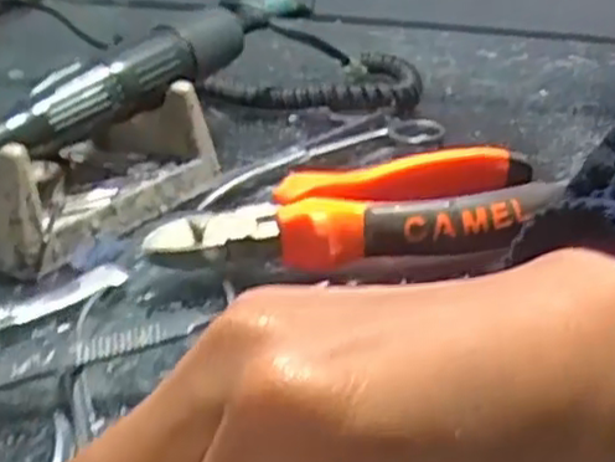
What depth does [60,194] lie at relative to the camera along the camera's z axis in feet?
1.074

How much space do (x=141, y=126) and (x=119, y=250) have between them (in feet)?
0.226

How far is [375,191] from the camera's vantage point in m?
0.320

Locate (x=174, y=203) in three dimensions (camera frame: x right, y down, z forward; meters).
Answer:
(-0.053, -0.011, 0.345)

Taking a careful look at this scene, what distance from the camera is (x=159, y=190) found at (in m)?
0.342

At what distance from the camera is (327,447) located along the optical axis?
0.129 m

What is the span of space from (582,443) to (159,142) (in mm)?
253

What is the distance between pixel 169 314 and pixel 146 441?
5.74 inches

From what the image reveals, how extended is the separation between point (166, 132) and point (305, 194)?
0.280 feet

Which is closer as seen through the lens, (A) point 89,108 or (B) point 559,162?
(A) point 89,108

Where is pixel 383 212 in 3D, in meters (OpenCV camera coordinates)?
(0.026, -0.006, 0.297)

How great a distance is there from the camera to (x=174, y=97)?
1.137 ft

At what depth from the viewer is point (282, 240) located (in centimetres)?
29.3

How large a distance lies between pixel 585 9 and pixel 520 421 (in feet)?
2.978

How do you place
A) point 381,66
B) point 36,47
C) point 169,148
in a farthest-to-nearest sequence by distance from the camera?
point 36,47, point 381,66, point 169,148

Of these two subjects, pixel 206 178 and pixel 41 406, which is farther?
pixel 206 178

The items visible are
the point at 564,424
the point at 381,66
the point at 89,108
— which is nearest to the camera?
the point at 564,424

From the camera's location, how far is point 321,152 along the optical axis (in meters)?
0.387

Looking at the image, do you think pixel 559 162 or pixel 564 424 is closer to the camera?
pixel 564 424

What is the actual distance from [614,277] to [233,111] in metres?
0.295

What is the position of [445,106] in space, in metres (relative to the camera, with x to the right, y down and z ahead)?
(0.073, -0.066, 0.450)

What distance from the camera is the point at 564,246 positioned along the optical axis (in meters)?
0.194

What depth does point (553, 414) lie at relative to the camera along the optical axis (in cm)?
14.9
